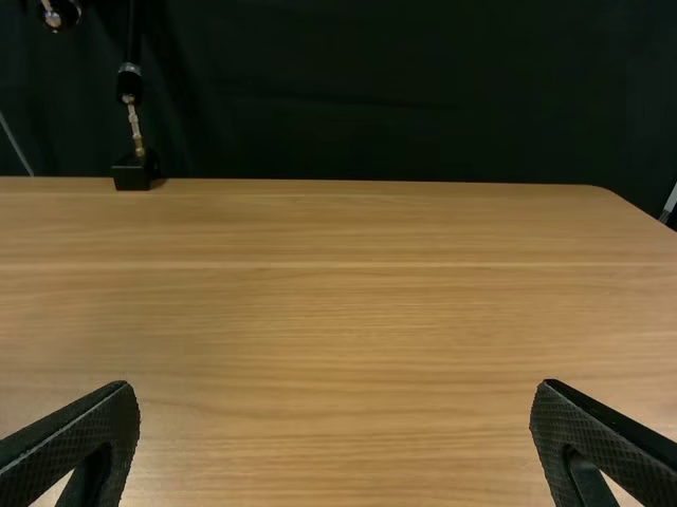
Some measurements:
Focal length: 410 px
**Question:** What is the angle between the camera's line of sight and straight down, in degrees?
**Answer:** 59

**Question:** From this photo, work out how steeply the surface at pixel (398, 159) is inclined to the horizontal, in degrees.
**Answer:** 89

